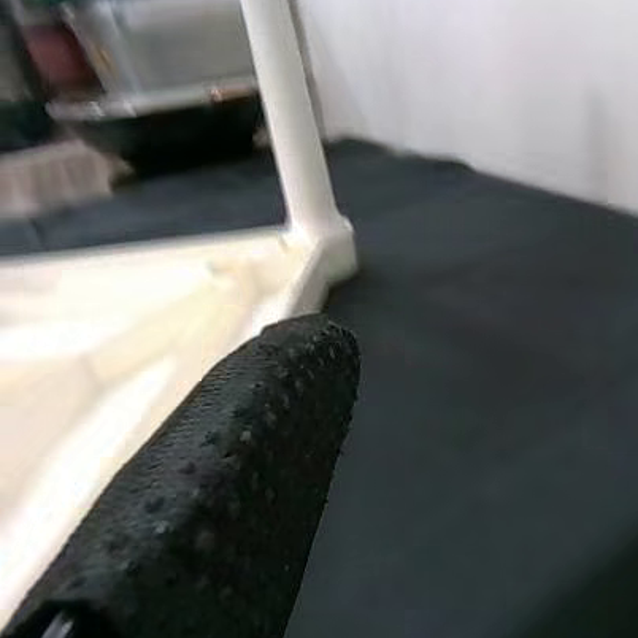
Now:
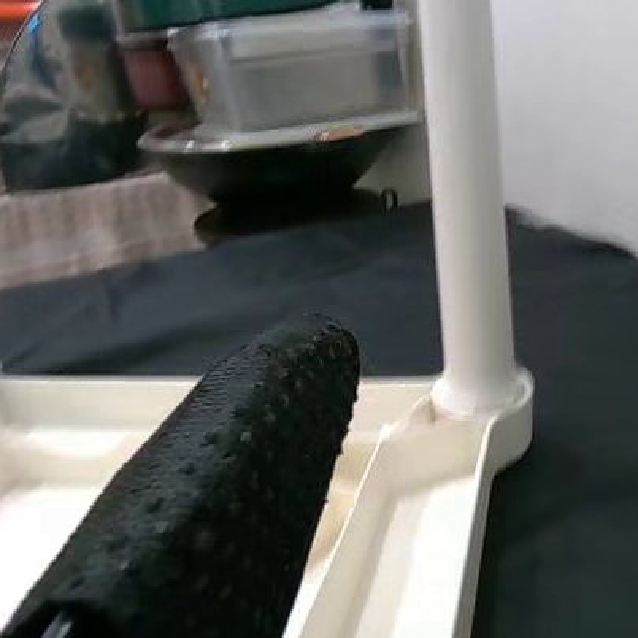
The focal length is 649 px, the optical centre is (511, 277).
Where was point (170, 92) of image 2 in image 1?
[75, 67]
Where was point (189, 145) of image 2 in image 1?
[96, 110]
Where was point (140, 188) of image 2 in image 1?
[57, 161]
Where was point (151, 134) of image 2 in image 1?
[58, 101]
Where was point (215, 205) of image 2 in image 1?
[125, 164]
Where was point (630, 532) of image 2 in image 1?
[414, 303]
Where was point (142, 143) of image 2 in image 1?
[49, 110]
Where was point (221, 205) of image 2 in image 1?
[131, 164]
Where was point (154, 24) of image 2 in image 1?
[49, 0]
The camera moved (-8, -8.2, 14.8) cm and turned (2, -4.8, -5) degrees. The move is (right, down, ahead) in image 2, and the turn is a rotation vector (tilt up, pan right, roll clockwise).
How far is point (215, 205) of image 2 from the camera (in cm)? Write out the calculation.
Match in image 1: (125, 164)
Lens distortion: small
With the camera's turn undone = (125, 164) rotated by (-2, 4.8, 5) degrees = (207, 162)
Shift in y = 162 − 205 = -43 px
Pixels from centre = 162 − 277 = -115 px
Depth = (focal length × move down − pixels from centre × move ahead) ÷ shift = (649 × (-8.2) − (-115) × 14.8) ÷ (-43) = (-5321.8 − (-1702)) ÷ (-43) = -3619.8 ÷ (-43) = 84.2 cm
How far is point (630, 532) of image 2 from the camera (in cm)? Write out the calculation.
Match in image 1: (414, 303)
Lens distortion: small
With the camera's turn undone = (414, 303) rotated by (-2, 4.8, 5) degrees = (466, 319)
Shift in y = 319 − 532 = -213 px
Pixels from centre = 319 − 277 = 42 px
Depth = (focal length × move down − pixels from centre × move ahead) ÷ shift = (649 × (-8.2) − 42 × 14.8) ÷ (-213) = (-5321.8 − 621.6) ÷ (-213) = -5943.4 ÷ (-213) = 27.9 cm
